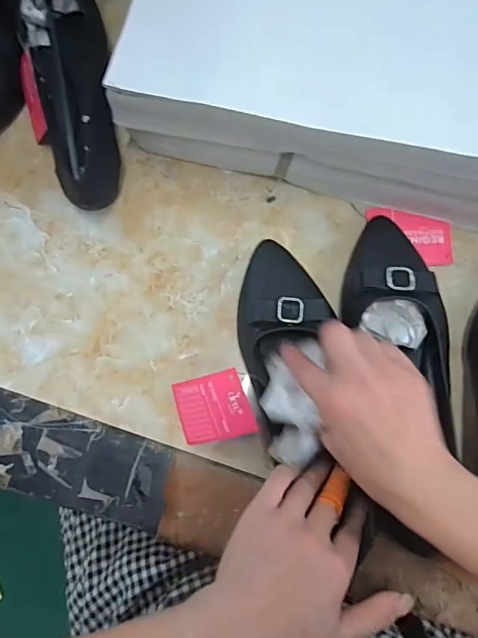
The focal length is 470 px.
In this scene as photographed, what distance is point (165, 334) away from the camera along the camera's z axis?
42.9cm

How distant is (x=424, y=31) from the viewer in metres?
0.460

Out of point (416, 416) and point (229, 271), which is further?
point (229, 271)

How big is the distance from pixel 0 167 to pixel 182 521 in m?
0.388

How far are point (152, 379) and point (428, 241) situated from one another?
0.281 m

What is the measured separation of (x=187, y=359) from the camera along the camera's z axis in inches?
16.68

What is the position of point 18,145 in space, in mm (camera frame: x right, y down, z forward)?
(-227, -179, 472)

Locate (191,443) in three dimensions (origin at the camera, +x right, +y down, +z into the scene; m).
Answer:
(-0.041, 0.107, 0.405)

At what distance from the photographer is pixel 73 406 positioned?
419 millimetres

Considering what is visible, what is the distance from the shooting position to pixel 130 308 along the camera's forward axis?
1.424 feet

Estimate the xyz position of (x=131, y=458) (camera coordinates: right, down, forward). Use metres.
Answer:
(-0.098, 0.125, 0.419)

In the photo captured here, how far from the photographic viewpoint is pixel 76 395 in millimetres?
420

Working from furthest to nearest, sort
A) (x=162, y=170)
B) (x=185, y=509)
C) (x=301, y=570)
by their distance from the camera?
(x=162, y=170)
(x=185, y=509)
(x=301, y=570)

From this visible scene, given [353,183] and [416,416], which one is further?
[353,183]

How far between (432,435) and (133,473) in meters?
0.252

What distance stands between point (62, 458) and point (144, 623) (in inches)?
6.79

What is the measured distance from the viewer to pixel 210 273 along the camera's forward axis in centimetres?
43.7

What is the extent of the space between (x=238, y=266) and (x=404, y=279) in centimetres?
14.6

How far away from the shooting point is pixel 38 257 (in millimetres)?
445

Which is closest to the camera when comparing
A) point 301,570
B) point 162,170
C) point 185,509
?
point 301,570

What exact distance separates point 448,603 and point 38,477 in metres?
0.365

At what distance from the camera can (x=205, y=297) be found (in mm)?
434
